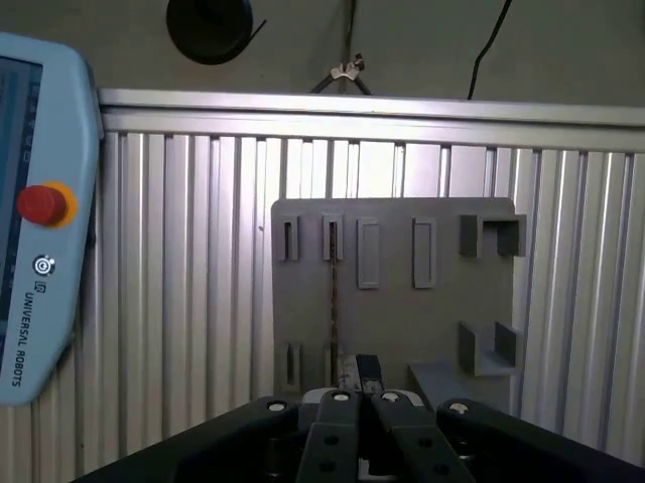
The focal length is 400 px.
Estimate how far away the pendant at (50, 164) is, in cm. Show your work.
Actual span ≈ 26.3 cm
Opposite edges: (50, 42), (50, 372)
Span in pixels = 372 − 42 = 330 px
Distance = focal length × actual span ÷ span in pixels = 400 × 26.3 ÷ 330 = 31.9 cm
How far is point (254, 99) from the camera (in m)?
0.334
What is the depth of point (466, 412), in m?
0.111
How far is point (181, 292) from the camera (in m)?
0.349
